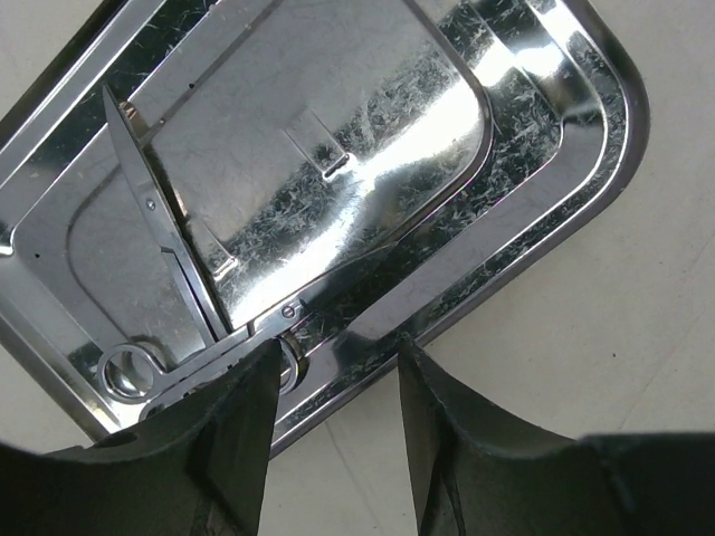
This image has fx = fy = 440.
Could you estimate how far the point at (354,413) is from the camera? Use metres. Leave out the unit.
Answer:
0.178
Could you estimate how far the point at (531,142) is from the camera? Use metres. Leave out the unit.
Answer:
0.150
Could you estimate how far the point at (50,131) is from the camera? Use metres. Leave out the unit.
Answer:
0.168
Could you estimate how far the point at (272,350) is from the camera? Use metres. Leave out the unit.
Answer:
0.129
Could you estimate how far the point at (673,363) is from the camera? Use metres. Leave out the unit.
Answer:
0.159
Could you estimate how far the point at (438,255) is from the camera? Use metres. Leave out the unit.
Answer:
0.160
